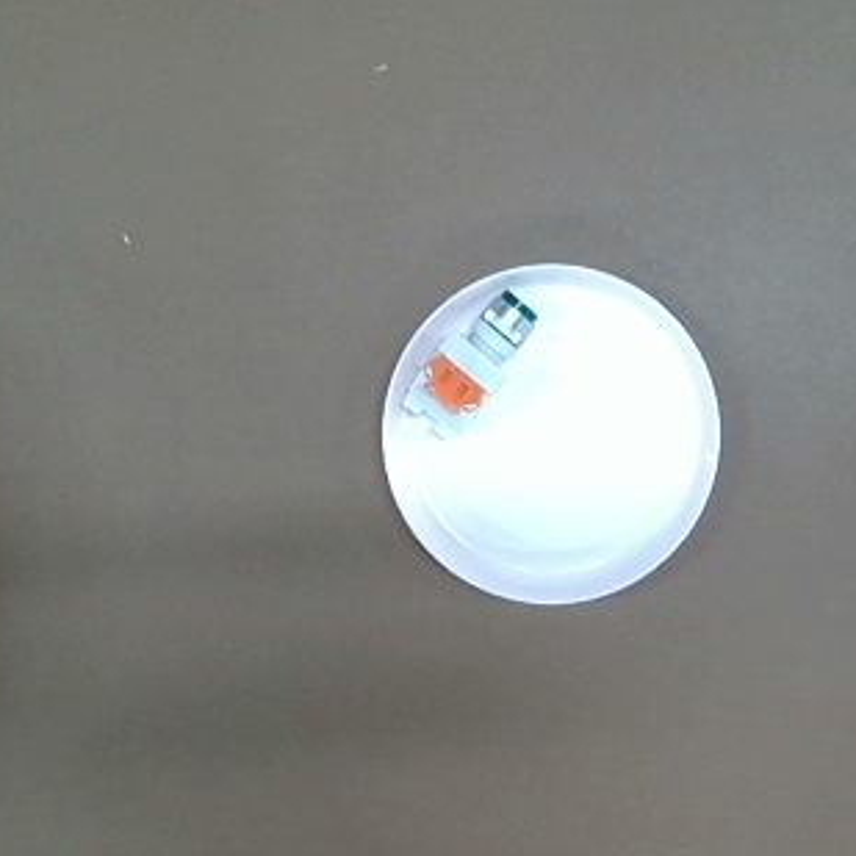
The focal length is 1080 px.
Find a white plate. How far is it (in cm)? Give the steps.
Position in the image: (616, 502)
Edge pixels: (510, 600), (592, 270)
Size in the image = sqrt((592 - 510)^2 + (600 - 270)^2) = 340 px
True size: about 18.6 cm
Depth = focal length * true size / size in the image = 1080 * 18.6 / 340 = 59.1 cm
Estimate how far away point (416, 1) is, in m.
0.560
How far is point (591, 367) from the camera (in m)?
0.589
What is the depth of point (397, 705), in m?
0.627
